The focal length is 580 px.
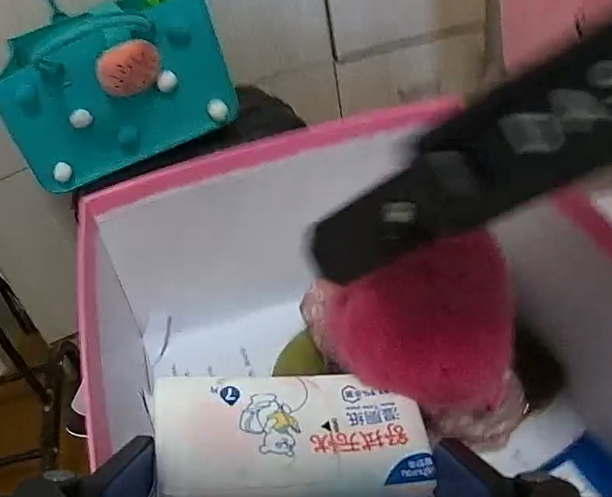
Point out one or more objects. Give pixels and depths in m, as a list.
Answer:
- tissue pack (294,446): 0.150 m

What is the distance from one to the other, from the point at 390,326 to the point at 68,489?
9.2 centimetres

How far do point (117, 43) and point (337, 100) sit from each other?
50.5 centimetres

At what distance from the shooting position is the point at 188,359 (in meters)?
0.32

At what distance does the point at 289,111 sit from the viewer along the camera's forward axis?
867 millimetres

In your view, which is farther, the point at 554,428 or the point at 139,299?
the point at 139,299

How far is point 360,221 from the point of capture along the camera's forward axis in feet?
0.43

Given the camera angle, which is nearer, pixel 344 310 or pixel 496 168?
pixel 496 168

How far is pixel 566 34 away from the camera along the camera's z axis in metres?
0.79

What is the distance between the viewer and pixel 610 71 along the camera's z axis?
0.07 metres

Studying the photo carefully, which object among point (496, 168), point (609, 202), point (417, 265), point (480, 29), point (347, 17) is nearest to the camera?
point (496, 168)

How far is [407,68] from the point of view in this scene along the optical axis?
109.9 cm

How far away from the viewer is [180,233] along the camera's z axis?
11.50 inches

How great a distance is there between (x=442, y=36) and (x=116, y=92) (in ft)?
2.25

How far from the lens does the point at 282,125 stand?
0.83m

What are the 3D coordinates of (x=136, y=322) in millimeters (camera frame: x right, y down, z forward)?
(-96, 41, 317)

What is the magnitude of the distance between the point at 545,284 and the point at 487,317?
0.13m

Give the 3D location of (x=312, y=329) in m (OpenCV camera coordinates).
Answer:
(0.003, 0.036, 0.257)
